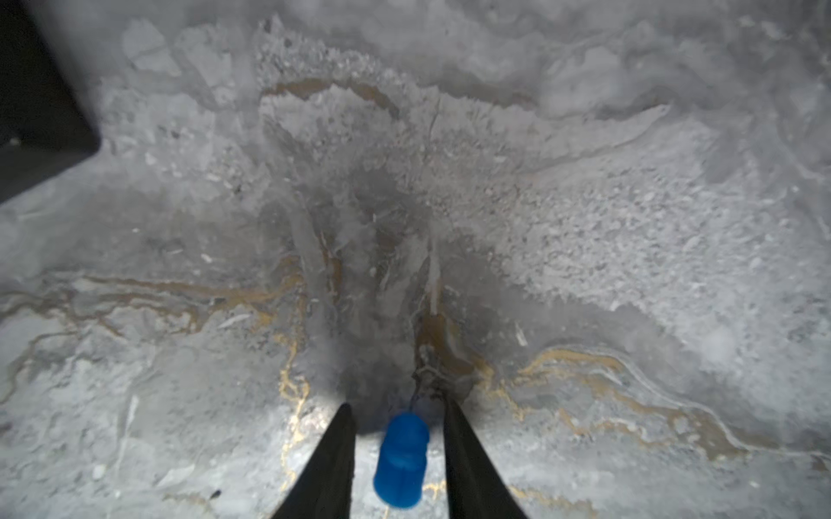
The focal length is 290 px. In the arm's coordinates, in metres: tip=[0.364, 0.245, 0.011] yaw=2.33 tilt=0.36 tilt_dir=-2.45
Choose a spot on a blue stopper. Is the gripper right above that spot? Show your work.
Blue stopper: pixel (401, 458)
Where the gripper would land: (404, 420)
Gap right in the image: about -0.001 m
Gap up in the image: about -0.003 m
Image right, in the arm's axes = (cos(yaw), sin(yaw)) = (cos(2.33), sin(2.33)) = (-0.688, 0.725)
Image up, in the arm's axes = (-sin(yaw), cos(yaw)) = (-0.725, -0.688)
Move = gap right * image right + gap up * image up = -0.001 * (-0.688, 0.725) + (-0.003) * (-0.725, -0.688) = (0.003, 0.001) m
Target = tip + move = (0.364, 0.245) + (0.003, 0.001) = (0.367, 0.246) m
Distance to move = sqrt(0.003^2 + 0.001^2) = 0.003 m
Lined up (within 0.02 m)? 0.003 < 0.02, so yes
